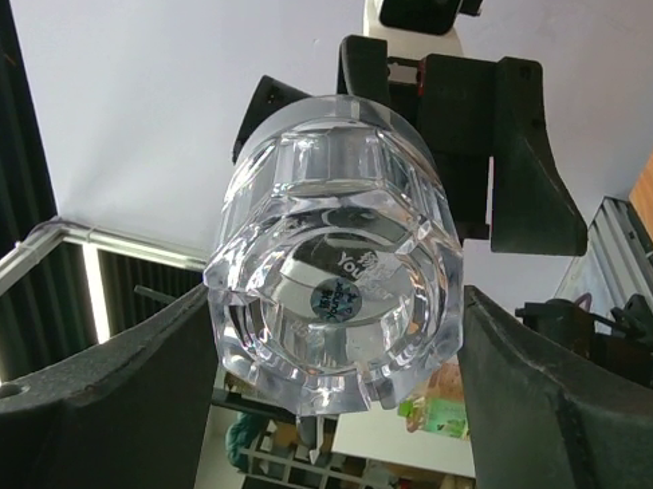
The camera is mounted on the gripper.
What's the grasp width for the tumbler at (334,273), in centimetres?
Just about 6.0 centimetres.
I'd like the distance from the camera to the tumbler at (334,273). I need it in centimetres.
Estimated at 12.9 centimetres.
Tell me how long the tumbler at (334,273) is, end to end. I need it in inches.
I'd put the tumbler at (334,273) at 4.0 inches.
